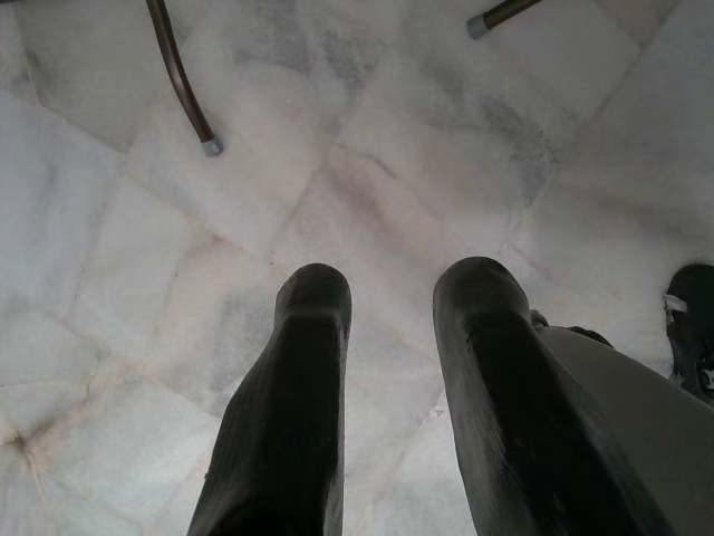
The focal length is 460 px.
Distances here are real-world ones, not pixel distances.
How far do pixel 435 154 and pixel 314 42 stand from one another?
0.746 feet

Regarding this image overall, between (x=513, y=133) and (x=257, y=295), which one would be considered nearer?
(x=513, y=133)

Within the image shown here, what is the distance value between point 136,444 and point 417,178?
577 mm

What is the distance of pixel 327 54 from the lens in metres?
0.611

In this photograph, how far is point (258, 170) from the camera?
2.060 feet

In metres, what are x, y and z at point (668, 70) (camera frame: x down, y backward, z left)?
(-0.243, -0.554, -0.382)

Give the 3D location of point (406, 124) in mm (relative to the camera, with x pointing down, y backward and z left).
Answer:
(-189, -600, -61)

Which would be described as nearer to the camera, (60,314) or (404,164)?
(404,164)

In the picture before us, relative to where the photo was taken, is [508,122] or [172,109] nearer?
[508,122]

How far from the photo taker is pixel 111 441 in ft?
2.251

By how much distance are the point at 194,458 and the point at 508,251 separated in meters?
0.544

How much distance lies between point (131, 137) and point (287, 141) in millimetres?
237

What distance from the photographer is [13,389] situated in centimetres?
70.5

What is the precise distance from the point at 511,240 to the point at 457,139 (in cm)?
15.1

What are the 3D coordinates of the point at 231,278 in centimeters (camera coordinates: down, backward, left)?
(1.7, -64.4, 18.6)

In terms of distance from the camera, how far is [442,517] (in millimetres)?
623

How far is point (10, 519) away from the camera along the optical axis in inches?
28.31

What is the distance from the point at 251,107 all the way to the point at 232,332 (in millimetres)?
318

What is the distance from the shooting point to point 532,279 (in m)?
0.591

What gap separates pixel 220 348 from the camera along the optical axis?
653 mm

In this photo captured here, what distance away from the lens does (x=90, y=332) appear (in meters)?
0.681
